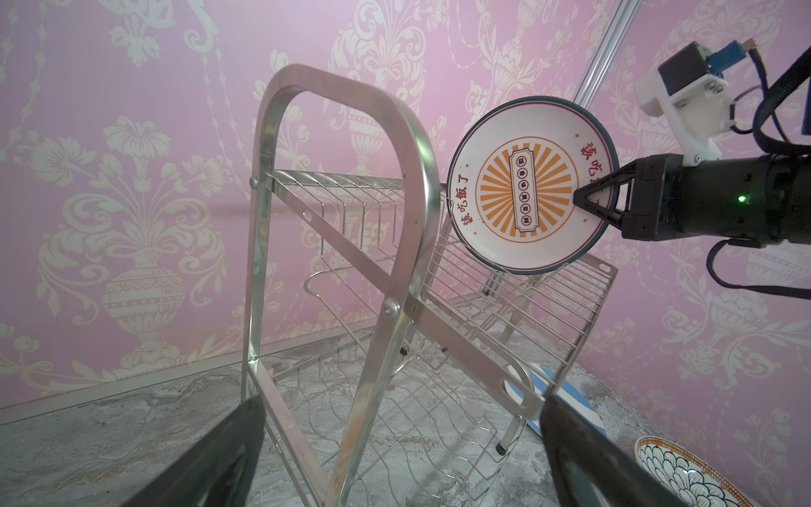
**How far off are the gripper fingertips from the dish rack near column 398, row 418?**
42.0 cm

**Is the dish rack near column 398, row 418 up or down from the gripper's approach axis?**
down

